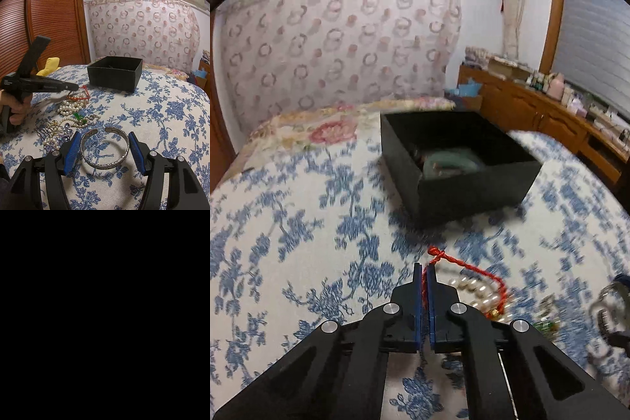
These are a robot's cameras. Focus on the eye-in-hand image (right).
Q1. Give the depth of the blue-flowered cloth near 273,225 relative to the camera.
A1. About 6.2 inches.

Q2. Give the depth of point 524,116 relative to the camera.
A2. About 50.4 inches.

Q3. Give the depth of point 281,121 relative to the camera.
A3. About 35.2 inches.

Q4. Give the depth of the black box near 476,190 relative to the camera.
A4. About 6.1 inches.

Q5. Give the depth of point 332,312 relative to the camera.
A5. About 4.5 inches.

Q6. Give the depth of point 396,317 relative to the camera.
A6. About 2.8 inches.

